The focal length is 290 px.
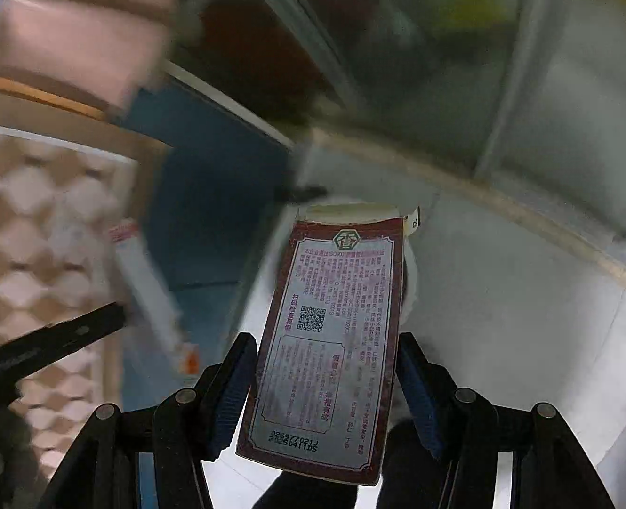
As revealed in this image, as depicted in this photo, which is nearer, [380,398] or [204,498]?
[204,498]

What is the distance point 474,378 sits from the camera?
559 mm

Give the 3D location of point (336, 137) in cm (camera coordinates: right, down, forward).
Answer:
(5.9, -30.7, 72.0)

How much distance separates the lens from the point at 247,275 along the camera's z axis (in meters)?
0.772

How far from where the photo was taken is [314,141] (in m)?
0.743

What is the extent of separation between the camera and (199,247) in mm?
542

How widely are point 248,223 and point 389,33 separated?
20.05 inches

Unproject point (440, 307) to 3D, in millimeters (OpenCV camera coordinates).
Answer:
(288, 119, 608)

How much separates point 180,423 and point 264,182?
641mm

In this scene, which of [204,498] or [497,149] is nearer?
[204,498]

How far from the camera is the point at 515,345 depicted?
1.727 feet

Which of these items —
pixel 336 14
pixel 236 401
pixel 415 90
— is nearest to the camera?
pixel 236 401

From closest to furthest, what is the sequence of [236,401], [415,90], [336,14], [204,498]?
[204,498], [236,401], [336,14], [415,90]

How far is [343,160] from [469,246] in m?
0.373

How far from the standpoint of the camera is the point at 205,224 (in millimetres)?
535

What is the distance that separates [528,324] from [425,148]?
1.567 ft

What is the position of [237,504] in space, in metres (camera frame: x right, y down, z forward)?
(-0.321, 1.003, 0.815)

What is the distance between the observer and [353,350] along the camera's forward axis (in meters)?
0.111

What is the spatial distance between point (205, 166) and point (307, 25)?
0.289 m

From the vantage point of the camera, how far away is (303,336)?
0.389ft

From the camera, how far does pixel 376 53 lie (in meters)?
0.339

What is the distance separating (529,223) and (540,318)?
8.78 inches

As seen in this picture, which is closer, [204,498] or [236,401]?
[204,498]
